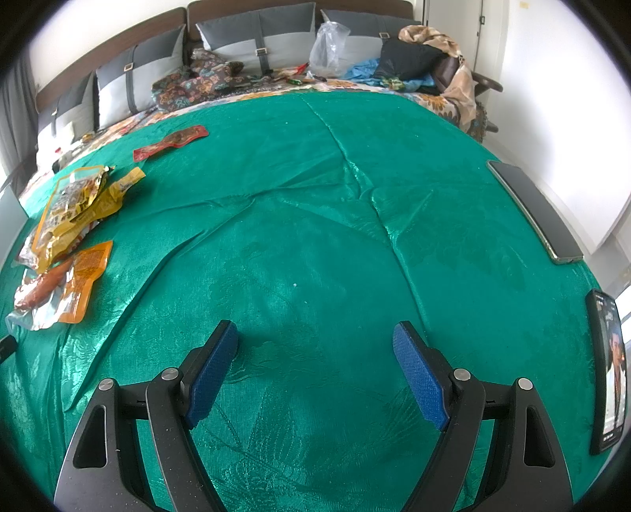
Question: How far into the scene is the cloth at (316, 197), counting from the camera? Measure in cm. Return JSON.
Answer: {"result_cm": 18.8}

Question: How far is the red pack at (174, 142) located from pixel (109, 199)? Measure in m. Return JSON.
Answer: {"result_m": 0.132}

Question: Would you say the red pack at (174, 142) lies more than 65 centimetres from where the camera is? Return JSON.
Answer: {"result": false}

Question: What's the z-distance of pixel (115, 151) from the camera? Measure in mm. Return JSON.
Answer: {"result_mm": 315}

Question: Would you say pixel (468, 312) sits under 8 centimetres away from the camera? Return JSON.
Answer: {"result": false}

